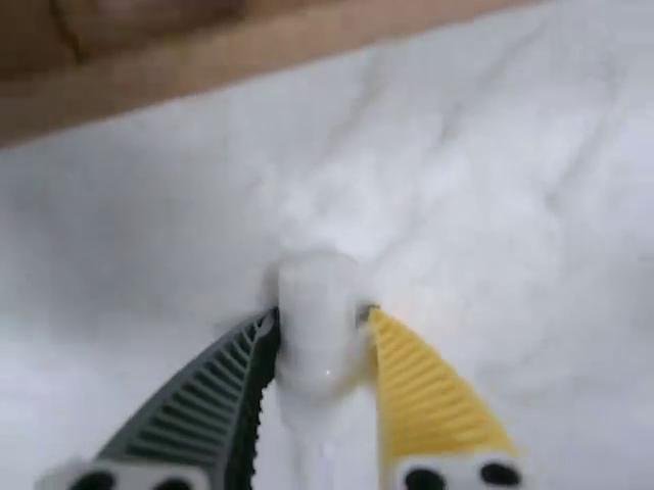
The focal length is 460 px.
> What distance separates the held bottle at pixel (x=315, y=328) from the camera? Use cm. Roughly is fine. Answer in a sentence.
The camera is separated from the held bottle at pixel (x=315, y=328) by 12 centimetres.
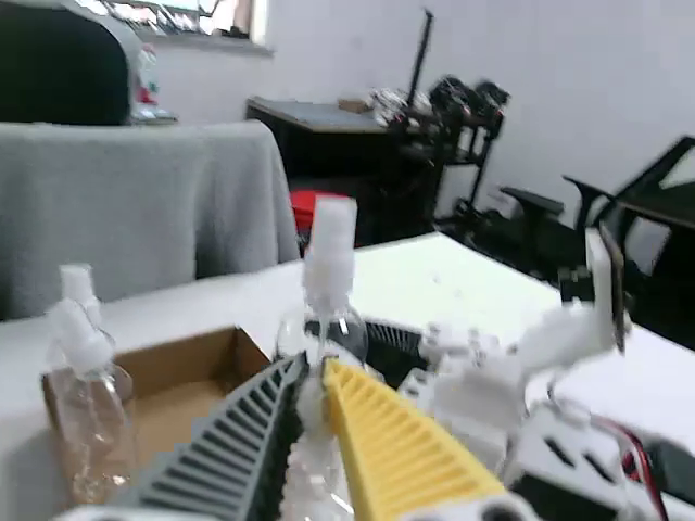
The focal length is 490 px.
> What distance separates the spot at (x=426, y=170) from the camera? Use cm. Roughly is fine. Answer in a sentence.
The camera is separated from the spot at (x=426, y=170) by 230 centimetres.
